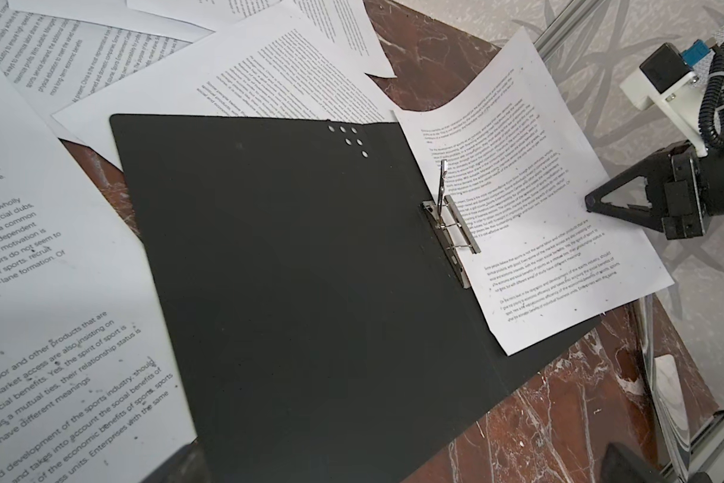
Operator: How far ahead, along the approach direction, is the sheet near <561, 264> from the gripper fingers? Tell me briefly.
Robot: About 11.9 in along the axis.
Operator: How far ahead, along the approach direction, is the black folder from the gripper fingers? Tell me briefly.
Robot: About 6.8 in along the axis.
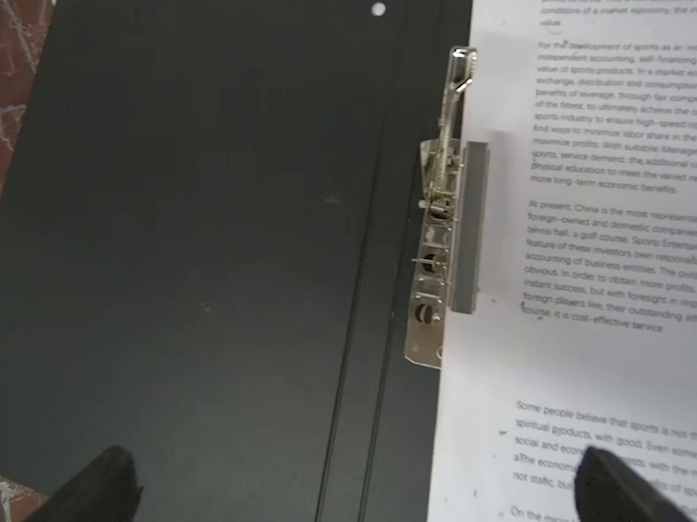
Operator: How far ahead, along the approach direction, is the metal clip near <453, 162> from the gripper fingers? Tell me briefly.
Robot: About 5.4 in along the axis.
Operator: How far ahead, along the approach direction, is the black folder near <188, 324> from the gripper fingers? Tell me briefly.
Robot: About 4.9 in along the axis.
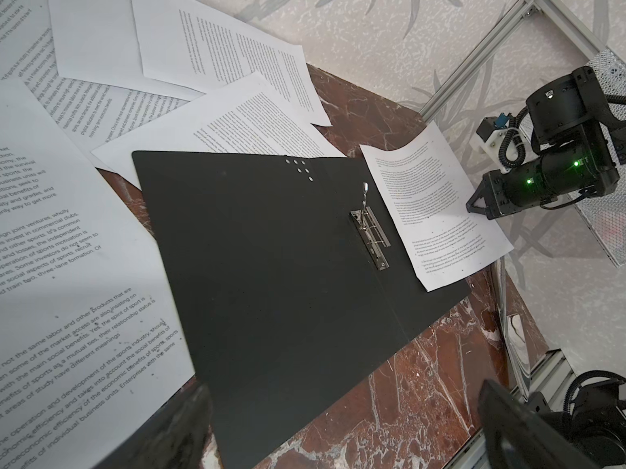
Operator: How far ahead, along the approach direction, is the black folder from the gripper fingers? Tell me briefly.
Robot: About 7.0 in along the axis.
